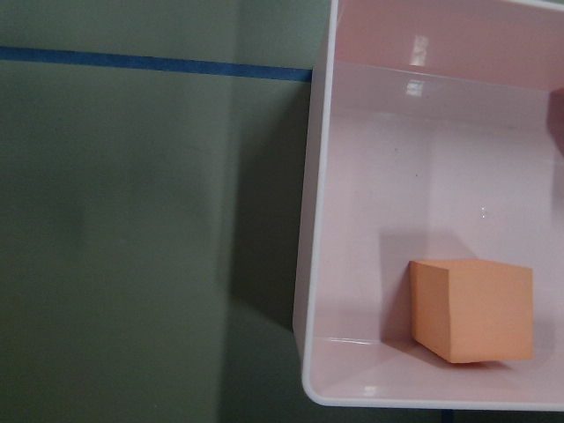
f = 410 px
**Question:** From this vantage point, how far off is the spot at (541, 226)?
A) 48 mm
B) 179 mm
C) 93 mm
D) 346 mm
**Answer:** D)

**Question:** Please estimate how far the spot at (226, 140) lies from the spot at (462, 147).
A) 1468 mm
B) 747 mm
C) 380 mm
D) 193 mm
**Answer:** D)

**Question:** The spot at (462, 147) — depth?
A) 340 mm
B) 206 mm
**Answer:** A)

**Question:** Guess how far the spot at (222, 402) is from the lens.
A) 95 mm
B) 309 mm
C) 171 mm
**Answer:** B)

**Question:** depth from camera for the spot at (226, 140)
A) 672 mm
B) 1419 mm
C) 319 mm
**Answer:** C)

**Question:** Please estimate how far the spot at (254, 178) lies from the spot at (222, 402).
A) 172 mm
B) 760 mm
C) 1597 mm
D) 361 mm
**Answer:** A)

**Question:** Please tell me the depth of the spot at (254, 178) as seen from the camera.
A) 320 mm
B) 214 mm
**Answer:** A)

